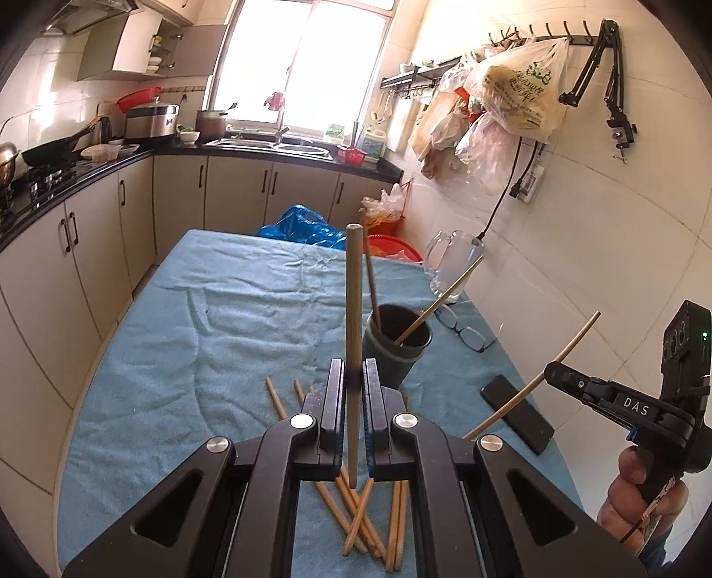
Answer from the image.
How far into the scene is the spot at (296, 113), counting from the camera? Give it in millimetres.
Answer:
1615 millimetres.
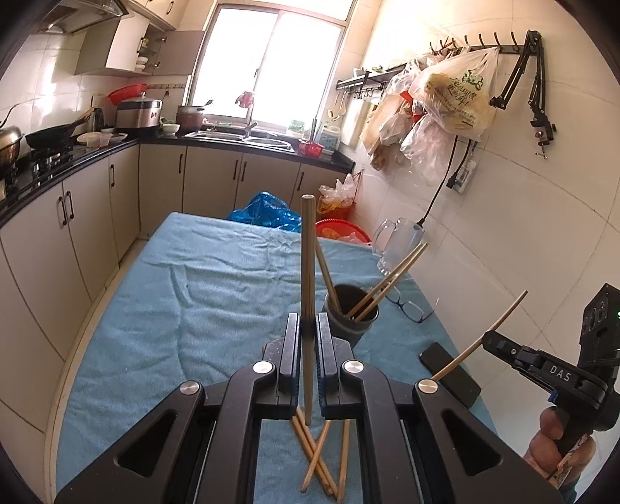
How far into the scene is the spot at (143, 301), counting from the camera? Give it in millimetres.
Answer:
328 millimetres.
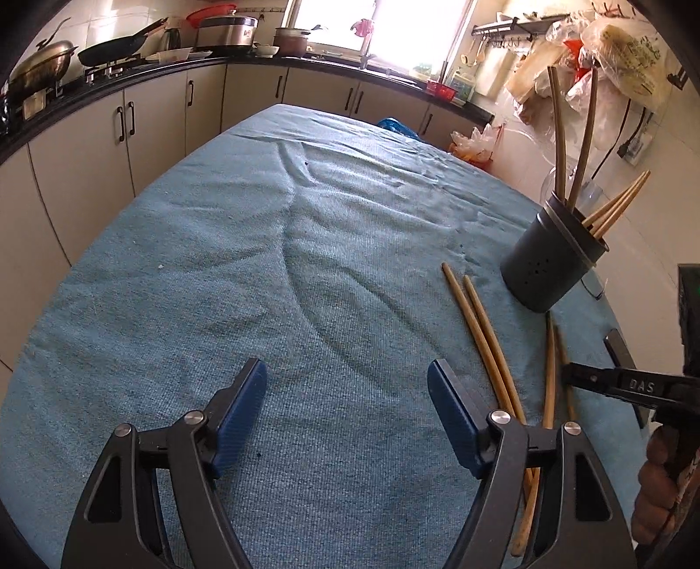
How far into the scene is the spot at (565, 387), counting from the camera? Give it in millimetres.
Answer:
171 millimetres.
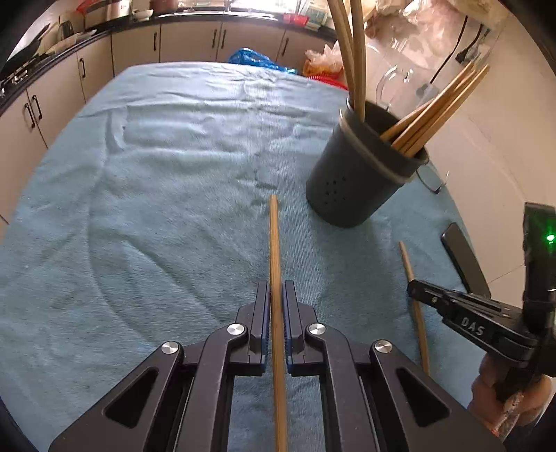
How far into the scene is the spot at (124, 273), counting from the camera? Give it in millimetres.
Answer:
127 millimetres.
